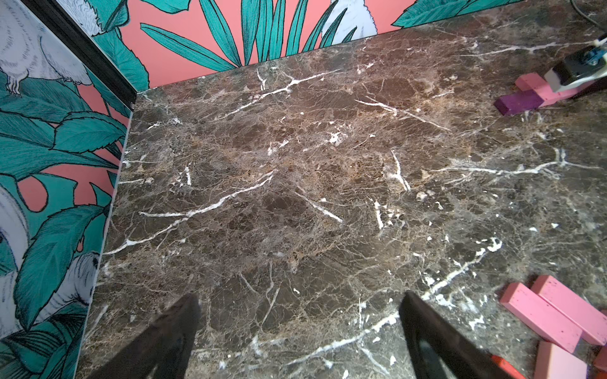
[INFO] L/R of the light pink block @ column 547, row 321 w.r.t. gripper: Right
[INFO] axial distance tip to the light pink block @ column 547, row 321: 77 millimetres
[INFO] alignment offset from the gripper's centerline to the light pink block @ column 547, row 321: Right: 264 millimetres, down: 137 millimetres
